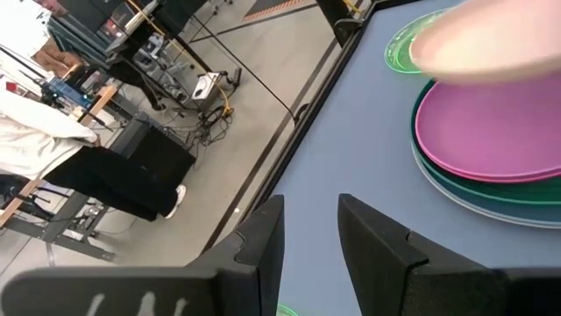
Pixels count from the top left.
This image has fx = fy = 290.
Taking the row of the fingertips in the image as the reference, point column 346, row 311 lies below it.
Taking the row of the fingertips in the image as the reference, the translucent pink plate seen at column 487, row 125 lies above it.
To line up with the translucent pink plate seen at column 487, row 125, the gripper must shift right.
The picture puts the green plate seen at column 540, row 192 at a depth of 0.272 metres.
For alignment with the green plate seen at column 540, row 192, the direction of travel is right.
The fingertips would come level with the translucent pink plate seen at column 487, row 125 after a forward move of 0.226 metres.
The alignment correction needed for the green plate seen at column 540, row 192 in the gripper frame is 0.239 metres to the right and 0.067 metres down.
